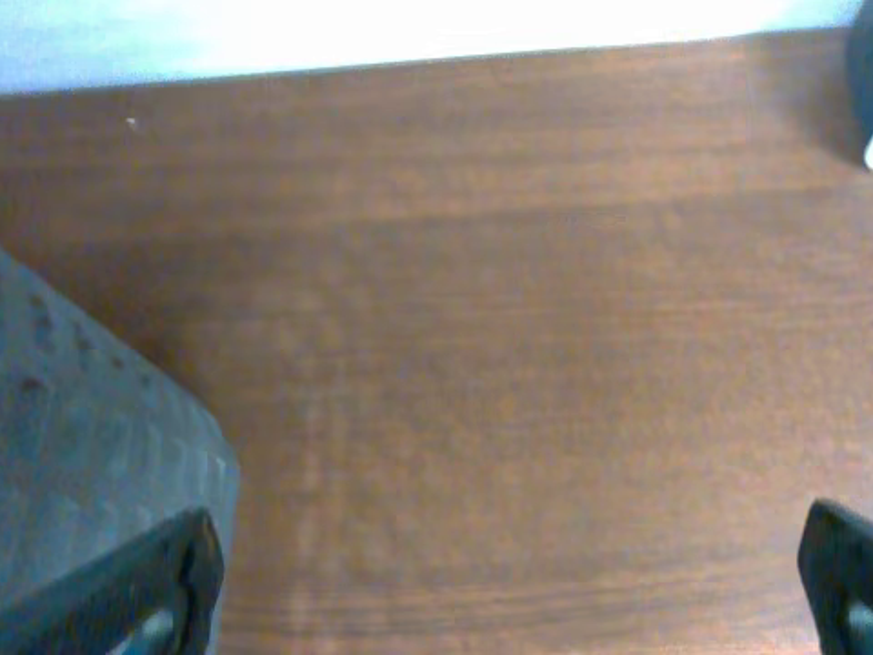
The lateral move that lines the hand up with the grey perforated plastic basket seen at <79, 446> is 15.3 centimetres left.
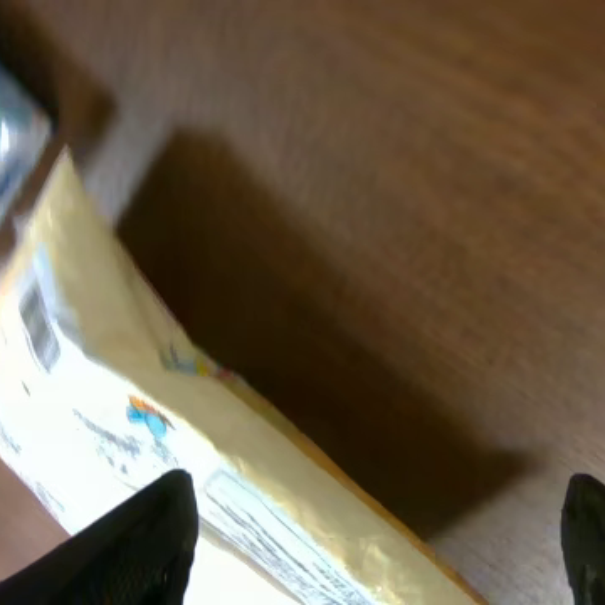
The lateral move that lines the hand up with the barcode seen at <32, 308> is 10.2 centimetres left.
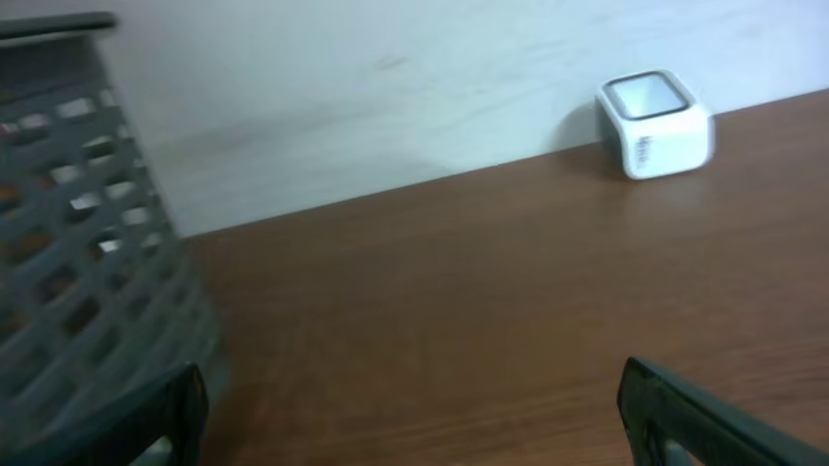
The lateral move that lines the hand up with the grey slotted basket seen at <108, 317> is 17.7 centimetres left.
